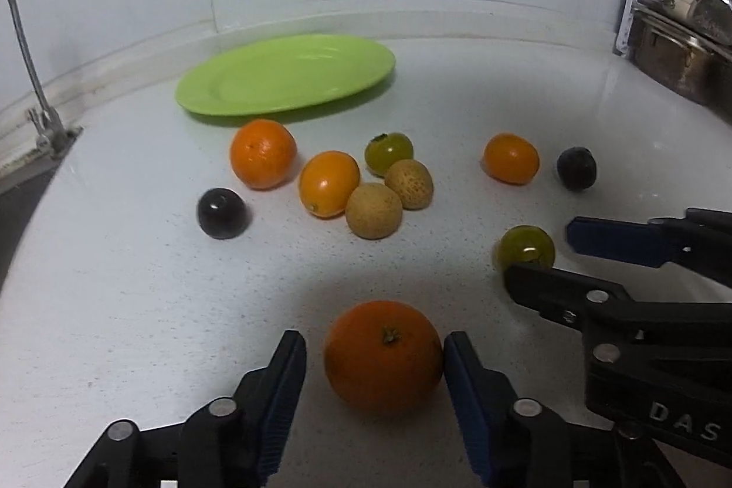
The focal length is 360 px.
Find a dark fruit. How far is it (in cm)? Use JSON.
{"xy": [223, 213], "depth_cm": 17.2}
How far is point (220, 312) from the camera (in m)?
0.15
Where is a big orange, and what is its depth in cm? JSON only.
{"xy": [383, 353], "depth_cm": 10.6}
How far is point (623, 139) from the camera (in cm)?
27.5
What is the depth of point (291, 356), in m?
0.10
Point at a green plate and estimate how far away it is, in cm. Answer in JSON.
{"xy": [298, 70], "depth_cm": 33.9}
